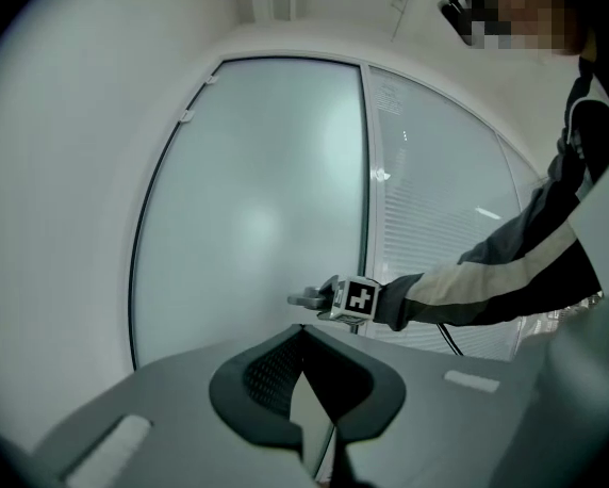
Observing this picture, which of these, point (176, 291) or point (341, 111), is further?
point (341, 111)

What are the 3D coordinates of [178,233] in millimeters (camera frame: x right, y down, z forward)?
(-444, -40, 481)

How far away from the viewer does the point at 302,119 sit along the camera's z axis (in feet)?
1.867

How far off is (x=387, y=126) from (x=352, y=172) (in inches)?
12.38

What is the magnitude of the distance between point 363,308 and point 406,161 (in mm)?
610

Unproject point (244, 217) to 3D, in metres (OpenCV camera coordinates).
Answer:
(-0.195, -0.086, 0.502)

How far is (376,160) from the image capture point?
537 mm

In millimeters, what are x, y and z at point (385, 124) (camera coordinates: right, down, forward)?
(354, -525, 572)

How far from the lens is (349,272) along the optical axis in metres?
0.491

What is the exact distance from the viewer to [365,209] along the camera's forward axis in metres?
0.523

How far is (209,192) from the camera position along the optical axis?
1.667ft

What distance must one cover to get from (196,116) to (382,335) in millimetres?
1190

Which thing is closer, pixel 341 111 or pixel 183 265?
pixel 183 265

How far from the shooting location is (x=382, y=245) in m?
0.499

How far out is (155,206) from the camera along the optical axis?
0.486 meters

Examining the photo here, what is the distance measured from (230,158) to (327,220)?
1.394 ft

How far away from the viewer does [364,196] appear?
1.738 ft

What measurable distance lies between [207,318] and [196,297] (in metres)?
0.077

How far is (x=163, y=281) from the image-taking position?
0.450 metres

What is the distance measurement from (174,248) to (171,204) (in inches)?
6.78
